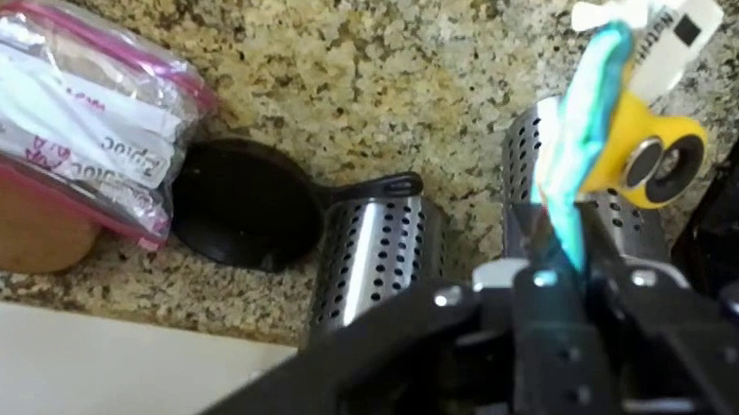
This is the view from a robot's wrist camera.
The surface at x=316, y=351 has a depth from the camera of 10.7 centimeters.
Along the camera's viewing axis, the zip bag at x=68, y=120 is 54.5 centimeters out.
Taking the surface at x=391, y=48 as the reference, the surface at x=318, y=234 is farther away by 11.5 centimeters.
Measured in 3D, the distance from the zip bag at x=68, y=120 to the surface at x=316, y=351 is 49.6 centimeters.
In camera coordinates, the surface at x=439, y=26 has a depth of 53.3 centimeters.
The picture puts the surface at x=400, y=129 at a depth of 60.8 centimeters.
